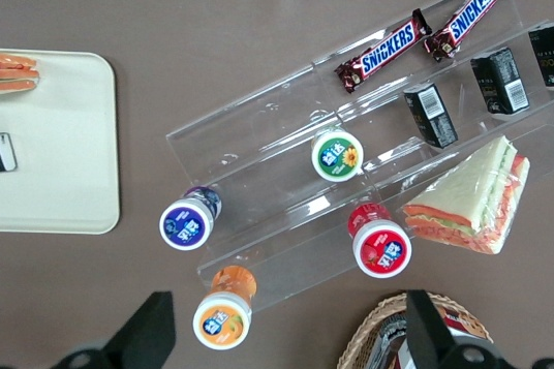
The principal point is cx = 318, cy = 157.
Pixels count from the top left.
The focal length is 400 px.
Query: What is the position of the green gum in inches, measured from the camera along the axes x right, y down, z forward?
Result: (0.8, -0.1, 16.9)
